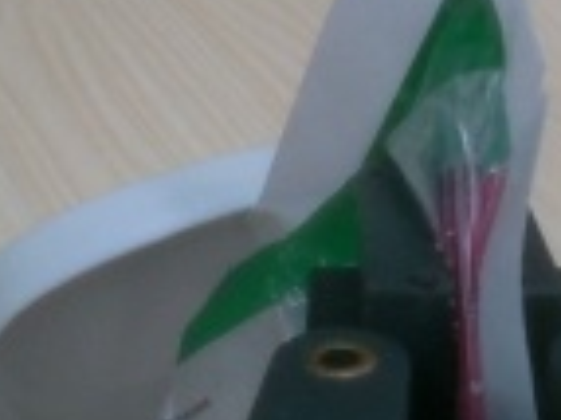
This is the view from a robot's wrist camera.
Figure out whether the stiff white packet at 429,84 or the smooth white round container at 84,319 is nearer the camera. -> the stiff white packet
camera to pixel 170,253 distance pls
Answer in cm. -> 12.4 cm
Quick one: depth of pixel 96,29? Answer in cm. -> 41.8 cm
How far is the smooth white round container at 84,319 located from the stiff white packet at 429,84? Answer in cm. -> 6.2 cm
